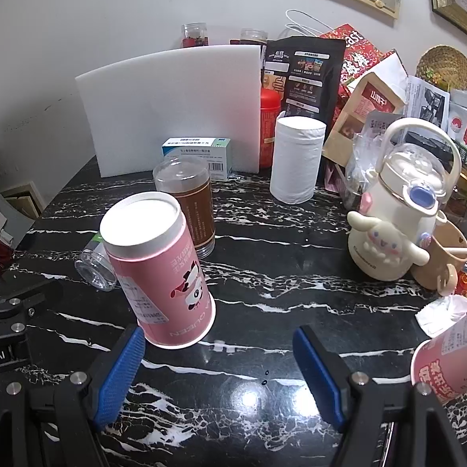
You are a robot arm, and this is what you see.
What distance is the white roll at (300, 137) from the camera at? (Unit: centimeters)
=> 29.2 centimeters
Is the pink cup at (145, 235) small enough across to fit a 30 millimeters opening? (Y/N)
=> N
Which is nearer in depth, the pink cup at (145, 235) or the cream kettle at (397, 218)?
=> the pink cup
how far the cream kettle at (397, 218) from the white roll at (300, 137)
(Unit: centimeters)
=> 17.4 centimeters
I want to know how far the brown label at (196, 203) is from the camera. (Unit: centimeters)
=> 24.8 centimeters
